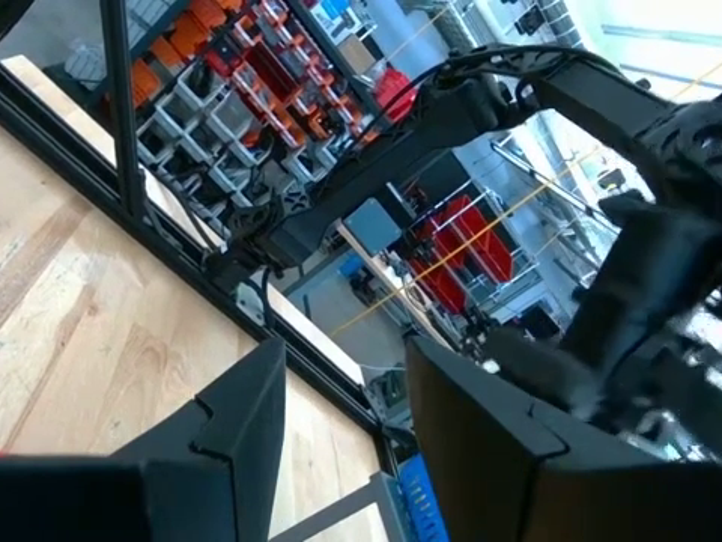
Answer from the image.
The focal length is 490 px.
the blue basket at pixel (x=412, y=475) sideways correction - right 8.0 centimetres
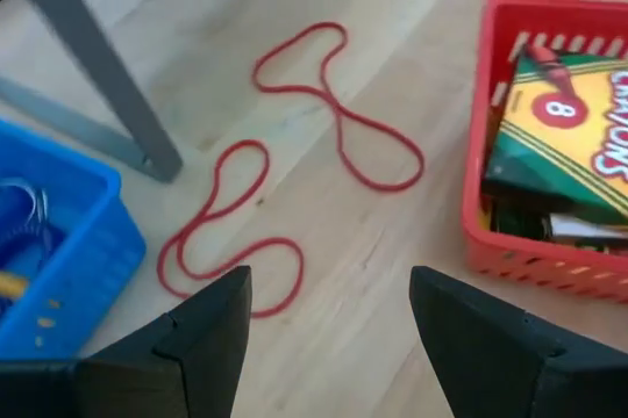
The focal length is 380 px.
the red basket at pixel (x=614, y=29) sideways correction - right 11.5 centimetres
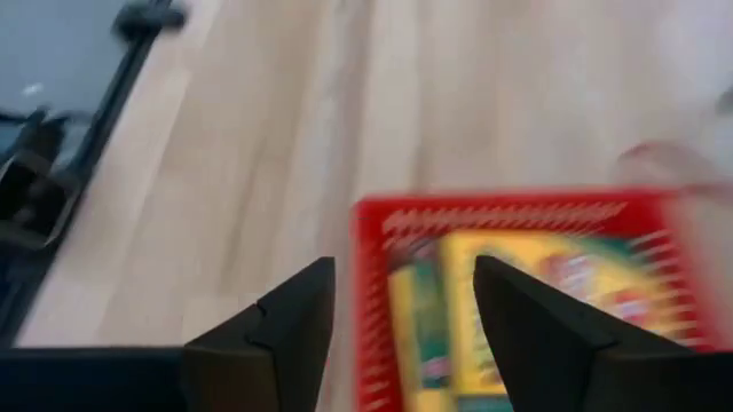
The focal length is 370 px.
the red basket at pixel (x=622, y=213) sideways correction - right 11.7 centimetres
